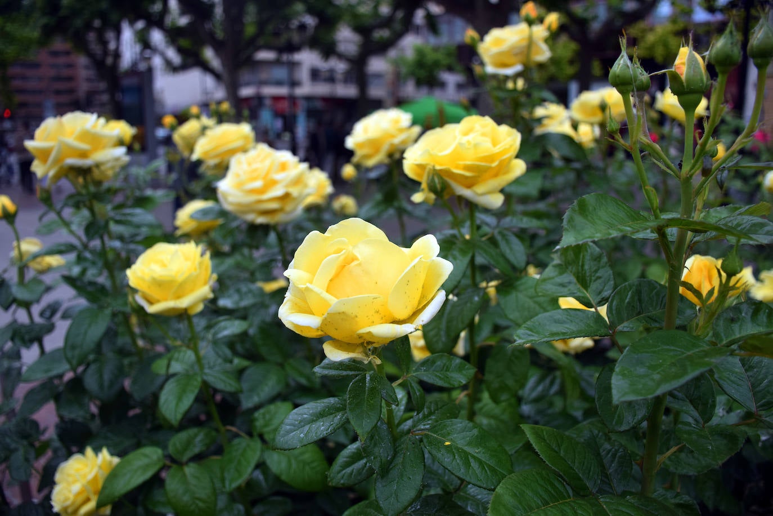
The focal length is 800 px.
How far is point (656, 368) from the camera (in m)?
0.413
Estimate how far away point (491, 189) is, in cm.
71.0
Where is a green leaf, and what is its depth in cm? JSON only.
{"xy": [661, 364], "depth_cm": 41.5}
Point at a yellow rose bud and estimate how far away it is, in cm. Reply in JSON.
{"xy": [361, 288], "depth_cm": 48.2}
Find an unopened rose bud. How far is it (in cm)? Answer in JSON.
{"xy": [726, 51], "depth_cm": 43.1}
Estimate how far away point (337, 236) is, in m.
0.510
